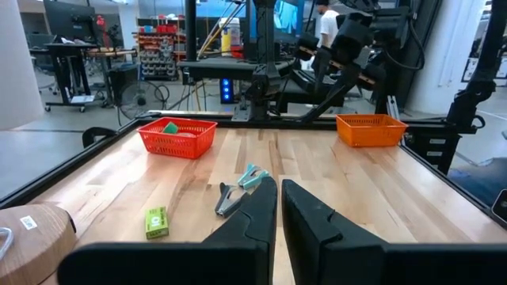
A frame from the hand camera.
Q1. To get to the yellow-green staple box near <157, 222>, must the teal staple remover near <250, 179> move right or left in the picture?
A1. left

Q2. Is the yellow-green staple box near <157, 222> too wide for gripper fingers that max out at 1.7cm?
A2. Yep

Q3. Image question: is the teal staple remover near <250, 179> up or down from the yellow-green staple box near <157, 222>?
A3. up

